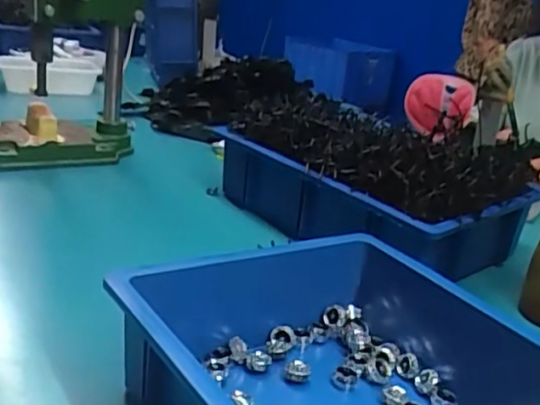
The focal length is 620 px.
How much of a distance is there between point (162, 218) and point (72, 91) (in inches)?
43.44

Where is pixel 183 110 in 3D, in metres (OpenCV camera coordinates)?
(-0.247, -0.263, 1.780)

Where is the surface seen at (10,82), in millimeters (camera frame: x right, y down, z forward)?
(-879, -408, 2130)

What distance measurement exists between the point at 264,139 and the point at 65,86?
126.4 cm

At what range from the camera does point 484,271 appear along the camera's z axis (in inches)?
39.88

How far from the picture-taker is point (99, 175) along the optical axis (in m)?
1.239

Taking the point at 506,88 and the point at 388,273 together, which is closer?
the point at 388,273

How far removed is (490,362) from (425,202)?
255 mm

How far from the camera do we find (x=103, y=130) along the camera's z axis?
1.324m

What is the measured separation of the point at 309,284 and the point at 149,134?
0.913 metres

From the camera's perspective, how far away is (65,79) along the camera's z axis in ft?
6.967

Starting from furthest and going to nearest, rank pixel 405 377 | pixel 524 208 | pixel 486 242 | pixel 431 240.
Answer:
1. pixel 524 208
2. pixel 486 242
3. pixel 431 240
4. pixel 405 377

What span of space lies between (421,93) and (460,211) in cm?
203.9

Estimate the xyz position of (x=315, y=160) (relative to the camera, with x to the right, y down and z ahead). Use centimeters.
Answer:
(6.8, -6.4, 94.1)

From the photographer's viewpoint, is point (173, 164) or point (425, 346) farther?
point (173, 164)

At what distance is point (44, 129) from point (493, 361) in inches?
38.27

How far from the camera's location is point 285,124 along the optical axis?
42.78 inches

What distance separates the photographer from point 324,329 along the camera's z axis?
2.265 ft

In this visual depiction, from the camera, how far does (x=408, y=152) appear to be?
904mm

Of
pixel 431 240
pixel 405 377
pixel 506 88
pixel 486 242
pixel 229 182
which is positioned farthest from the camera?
pixel 506 88

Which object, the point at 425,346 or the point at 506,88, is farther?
the point at 506,88

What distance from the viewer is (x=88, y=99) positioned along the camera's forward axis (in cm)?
207.8

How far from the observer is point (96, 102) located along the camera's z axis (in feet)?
6.956
